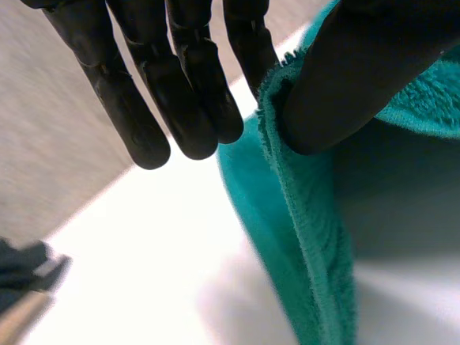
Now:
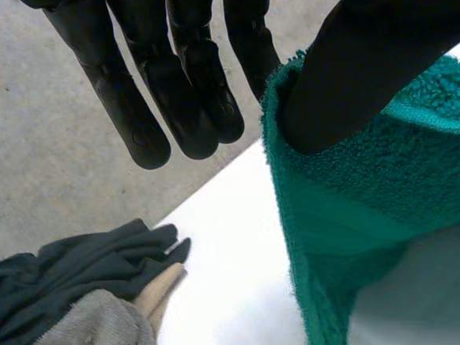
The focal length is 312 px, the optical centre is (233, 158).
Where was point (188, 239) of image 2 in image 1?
[68, 258]
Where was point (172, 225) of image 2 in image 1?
[42, 243]
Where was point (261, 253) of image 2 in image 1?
[131, 275]
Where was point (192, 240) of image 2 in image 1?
[72, 261]
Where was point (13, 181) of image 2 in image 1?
out of view
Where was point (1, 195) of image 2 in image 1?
out of view
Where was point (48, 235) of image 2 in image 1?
out of view
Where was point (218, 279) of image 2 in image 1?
[79, 311]
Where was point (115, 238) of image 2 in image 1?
out of view
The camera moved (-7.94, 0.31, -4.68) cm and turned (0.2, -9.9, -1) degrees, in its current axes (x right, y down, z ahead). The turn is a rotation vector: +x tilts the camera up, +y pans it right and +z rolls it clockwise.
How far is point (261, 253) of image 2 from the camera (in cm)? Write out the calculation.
In image 1: (131, 275)
Lens distortion: small
Without the rotation = (131, 275) rotated by (-0.2, 9.9, 1) degrees = (186, 270)
Parallax in x = 186 − 261 = -75 px
Pixels from centre = 186 − 233 = -47 px
Depth = (focal length × move right − pixels from centre × move ahead) / parallax = (312 × (-7.94) − (-47) × (-4.68)) / (-75) = (-2477.28 − 219.96) / (-75) = -2697.24 / (-75) = 36.0 cm
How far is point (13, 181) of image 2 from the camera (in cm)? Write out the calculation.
In image 1: out of view, so can't triangulate
Estimated depth ≈ 56.5 cm
